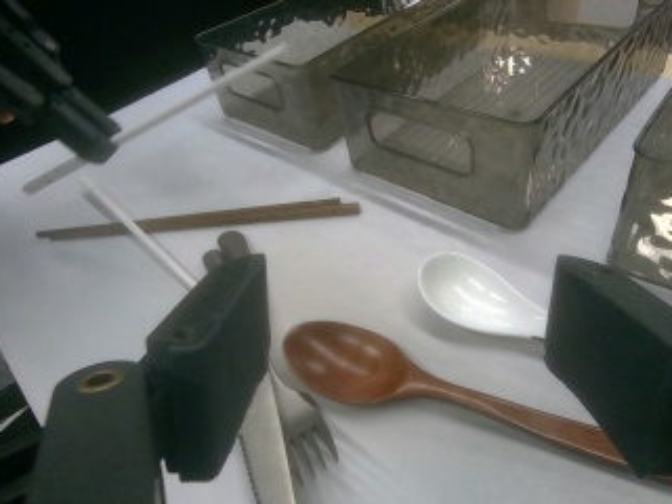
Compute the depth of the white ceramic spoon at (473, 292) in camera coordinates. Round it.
24 cm
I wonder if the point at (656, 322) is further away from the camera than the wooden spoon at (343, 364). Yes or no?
no
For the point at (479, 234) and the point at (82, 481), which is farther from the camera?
the point at (479, 234)
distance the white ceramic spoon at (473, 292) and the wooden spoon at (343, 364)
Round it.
8 cm
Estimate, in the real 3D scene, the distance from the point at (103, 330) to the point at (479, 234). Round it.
24 cm
